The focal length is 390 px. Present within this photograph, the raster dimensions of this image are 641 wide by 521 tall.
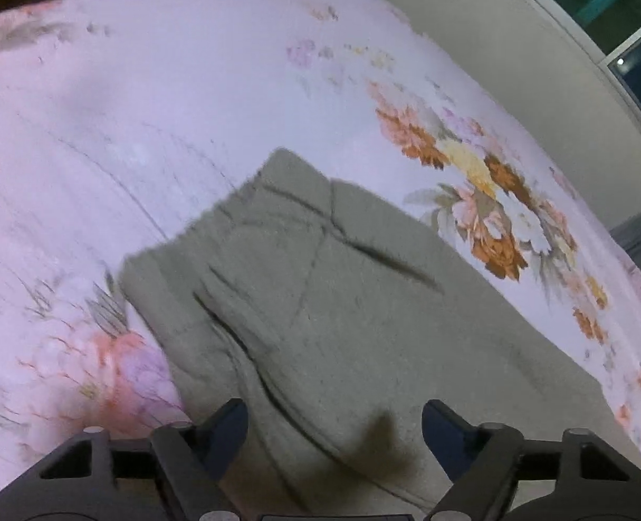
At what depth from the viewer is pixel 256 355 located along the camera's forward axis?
0.18 meters

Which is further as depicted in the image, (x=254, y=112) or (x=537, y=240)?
(x=537, y=240)

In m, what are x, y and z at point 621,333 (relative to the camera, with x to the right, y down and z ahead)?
(0.587, 0.122, 0.596)

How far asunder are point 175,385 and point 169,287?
0.164 ft

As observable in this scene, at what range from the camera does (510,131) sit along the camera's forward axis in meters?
0.88

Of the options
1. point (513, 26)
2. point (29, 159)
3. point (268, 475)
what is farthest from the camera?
point (513, 26)

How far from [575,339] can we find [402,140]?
1.104 feet

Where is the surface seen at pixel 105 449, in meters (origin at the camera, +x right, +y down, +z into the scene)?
(-0.053, 0.044, 0.077)

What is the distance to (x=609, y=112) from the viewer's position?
55.52 inches

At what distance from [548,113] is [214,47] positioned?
1749 mm

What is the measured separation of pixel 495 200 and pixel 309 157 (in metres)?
0.31

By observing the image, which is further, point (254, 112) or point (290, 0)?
point (290, 0)

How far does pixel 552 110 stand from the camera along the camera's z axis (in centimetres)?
153.2

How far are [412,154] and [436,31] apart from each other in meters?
1.54

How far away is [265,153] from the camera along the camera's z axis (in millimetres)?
292

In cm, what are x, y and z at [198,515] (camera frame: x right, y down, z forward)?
(-2.3, 4.4, 5.7)

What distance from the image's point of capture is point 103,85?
23.9 centimetres

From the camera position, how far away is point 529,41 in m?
1.42

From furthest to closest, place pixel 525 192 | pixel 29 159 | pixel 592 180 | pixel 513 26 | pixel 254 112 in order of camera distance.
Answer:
pixel 592 180 > pixel 513 26 > pixel 525 192 > pixel 254 112 > pixel 29 159

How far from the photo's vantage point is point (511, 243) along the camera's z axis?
0.46 m

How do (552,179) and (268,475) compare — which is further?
(552,179)

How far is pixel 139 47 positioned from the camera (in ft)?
0.93

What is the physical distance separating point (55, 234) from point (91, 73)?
0.488 ft
